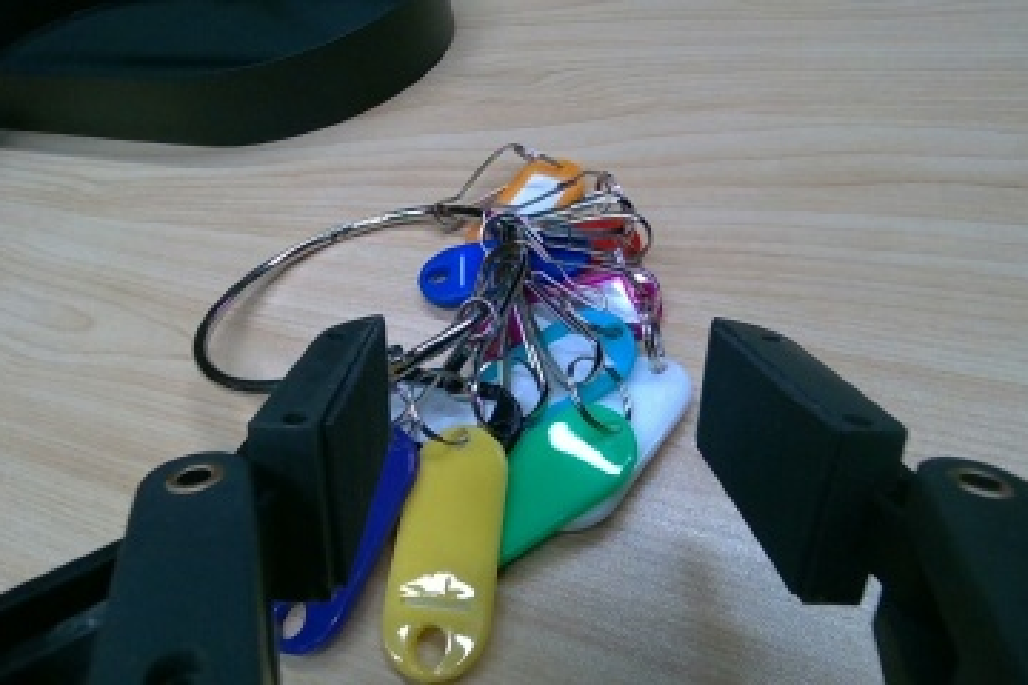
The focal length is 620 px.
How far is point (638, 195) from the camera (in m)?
0.188
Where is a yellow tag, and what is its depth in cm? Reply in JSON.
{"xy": [441, 597], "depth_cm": 11.1}
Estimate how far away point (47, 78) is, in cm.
25.3
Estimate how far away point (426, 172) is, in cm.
21.3
